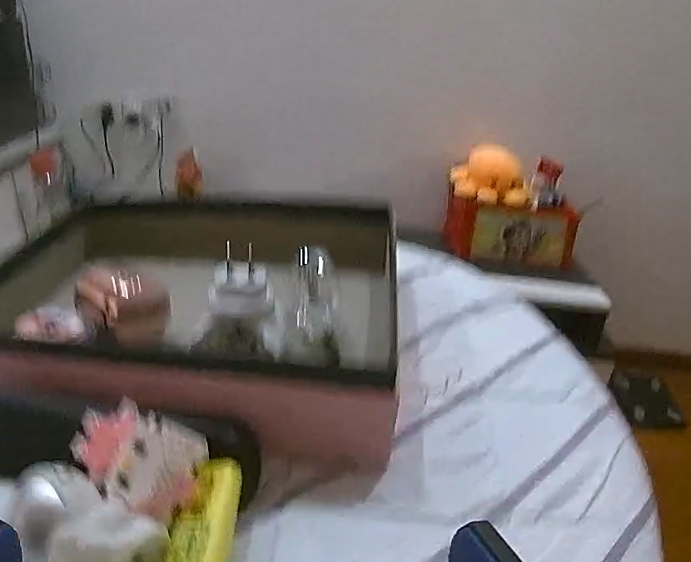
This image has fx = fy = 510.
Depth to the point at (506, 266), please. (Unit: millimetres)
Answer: 1245 millimetres
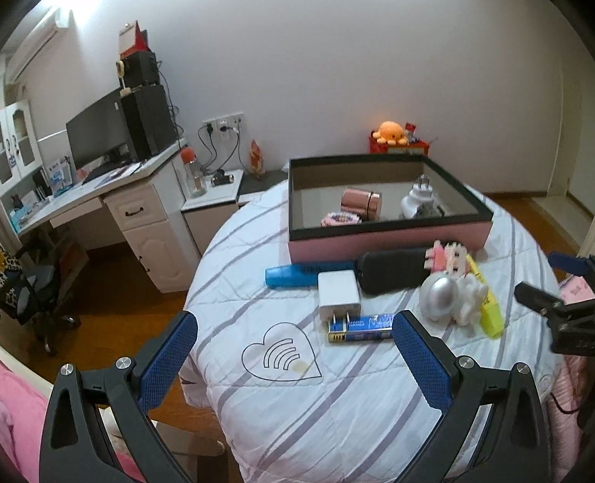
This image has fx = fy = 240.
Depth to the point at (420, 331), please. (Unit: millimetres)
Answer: 84 millimetres
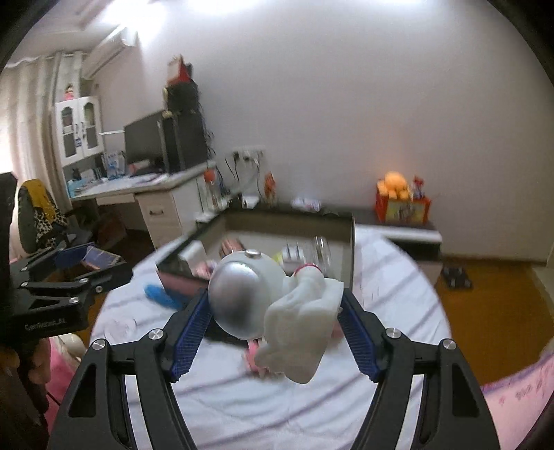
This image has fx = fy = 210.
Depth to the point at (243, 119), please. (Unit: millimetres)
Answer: 1240 millimetres
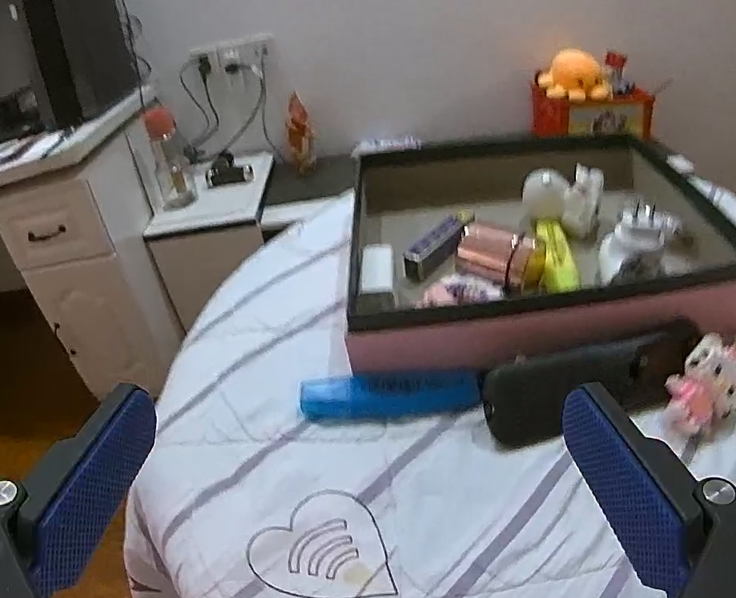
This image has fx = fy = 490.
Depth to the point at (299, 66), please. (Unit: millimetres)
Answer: 1252 millimetres
